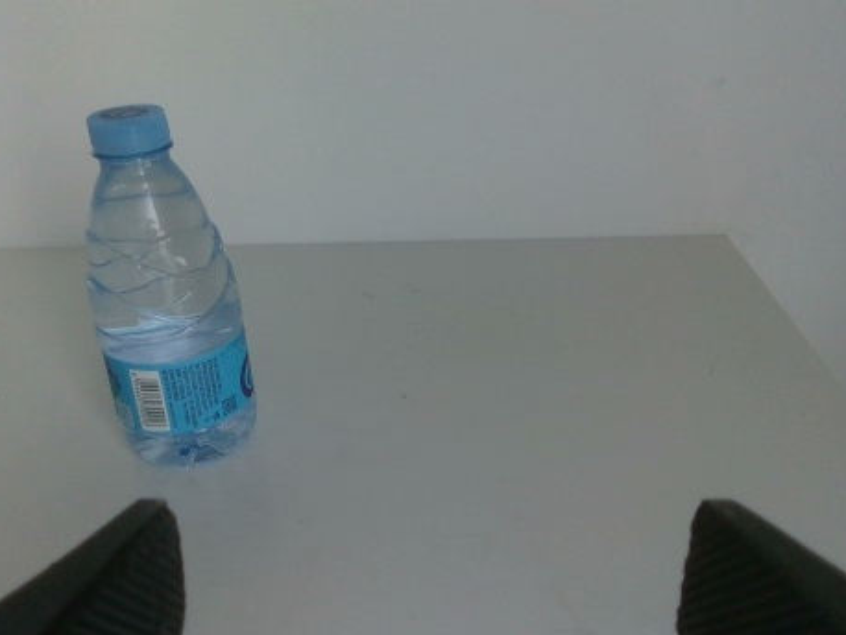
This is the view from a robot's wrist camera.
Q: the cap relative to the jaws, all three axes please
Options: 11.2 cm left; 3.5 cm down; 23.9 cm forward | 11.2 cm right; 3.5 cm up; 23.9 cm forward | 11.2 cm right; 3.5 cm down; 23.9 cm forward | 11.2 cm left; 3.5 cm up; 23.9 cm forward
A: 11.2 cm left; 3.5 cm up; 23.9 cm forward
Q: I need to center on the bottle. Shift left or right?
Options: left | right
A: left
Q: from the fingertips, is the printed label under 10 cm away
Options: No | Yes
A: No
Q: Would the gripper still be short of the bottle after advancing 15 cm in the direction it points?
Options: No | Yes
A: Yes
